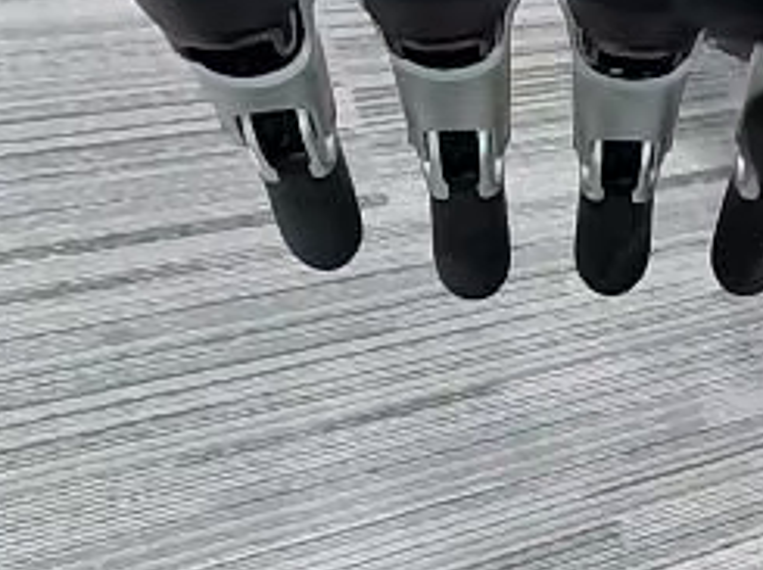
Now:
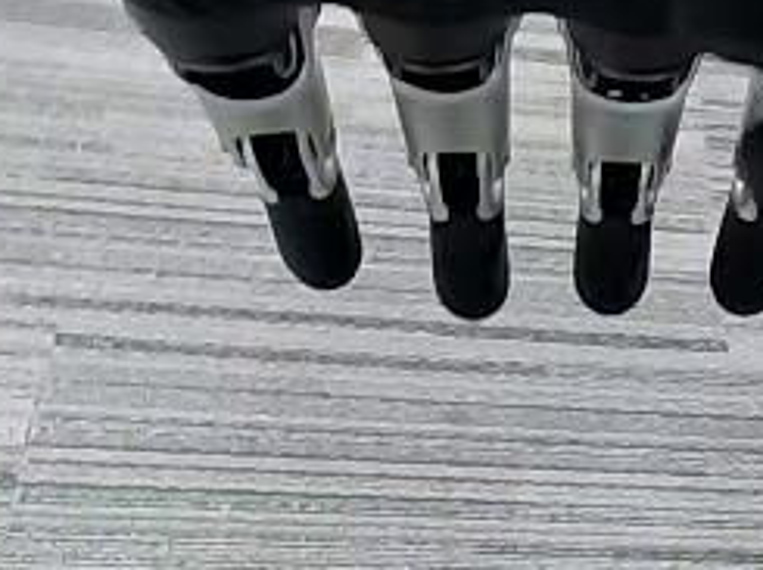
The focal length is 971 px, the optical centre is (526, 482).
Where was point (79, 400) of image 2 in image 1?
out of view
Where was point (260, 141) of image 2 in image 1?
on the gripper
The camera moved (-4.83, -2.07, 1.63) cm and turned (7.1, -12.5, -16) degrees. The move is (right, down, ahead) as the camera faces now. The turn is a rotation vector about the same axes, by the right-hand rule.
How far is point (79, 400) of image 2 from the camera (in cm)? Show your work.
Match in image 1: out of view, so can't triangulate
Depth ~ 60.2 cm
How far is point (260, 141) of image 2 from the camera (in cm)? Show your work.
Match in image 1: it moves with the camera, so can't triangulate
Depth ~ 14.3 cm
